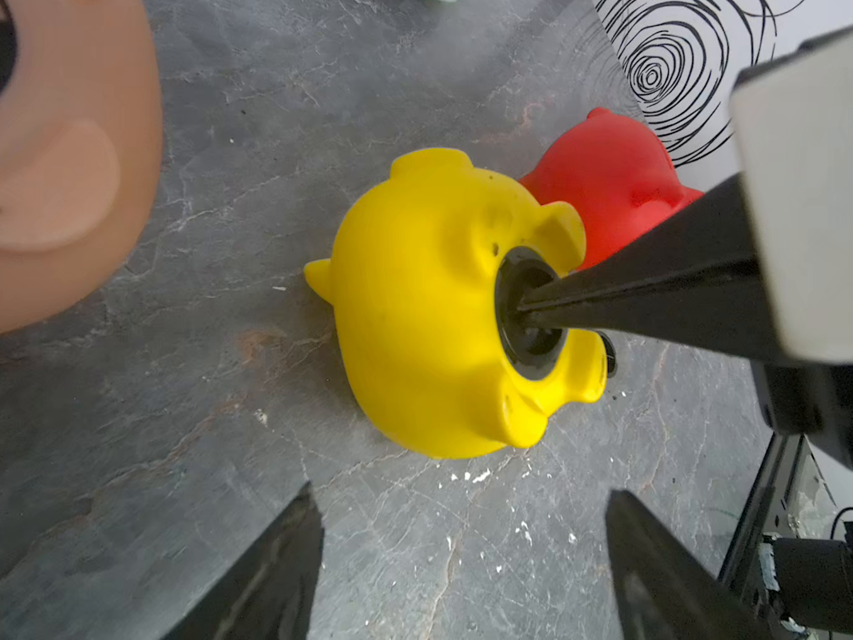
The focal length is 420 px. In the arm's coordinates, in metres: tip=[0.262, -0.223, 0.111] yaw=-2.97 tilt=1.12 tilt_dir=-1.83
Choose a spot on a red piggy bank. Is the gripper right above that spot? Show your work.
Red piggy bank: pixel (606, 166)
Where the gripper would land: (286, 508)
Offset right in the image ≈ 0.151 m
Offset up in the image ≈ 0.191 m
Image right, in the arm's axes = (cos(yaw), sin(yaw)) = (cos(-2.97), sin(-2.97)) = (-0.985, -0.171)
Image up, in the arm's axes = (-sin(yaw), cos(yaw)) = (0.171, -0.985)
Move = offset right × image right + offset up × image up = 0.151 × (-0.985, -0.171) + 0.191 × (0.171, -0.985) = (-0.116, -0.214) m
New position = tip + move = (0.262, -0.223) + (-0.116, -0.214) = (0.146, -0.437) m
Length of the move = √((-0.116)² + (-0.214)²) = 0.243 m
Lined up (within 0.02 m)? 0.243 ≥ 0.02, so no
